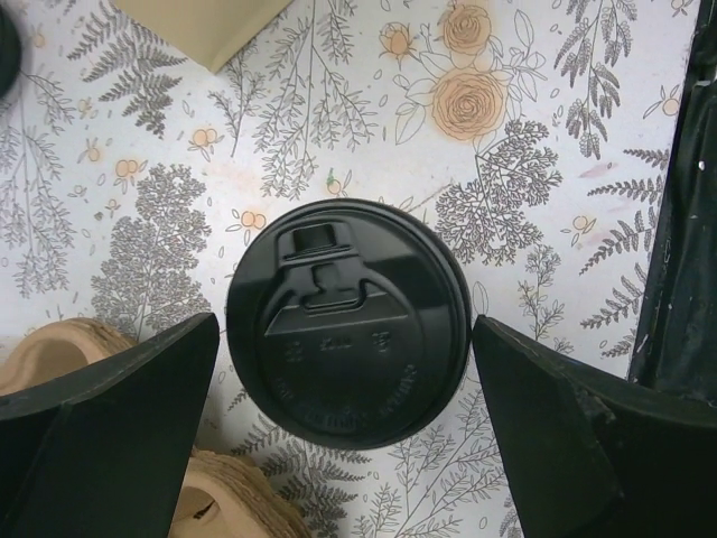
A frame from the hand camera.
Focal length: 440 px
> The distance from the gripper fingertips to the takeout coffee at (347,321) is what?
The takeout coffee at (347,321) is 0.3 cm away.
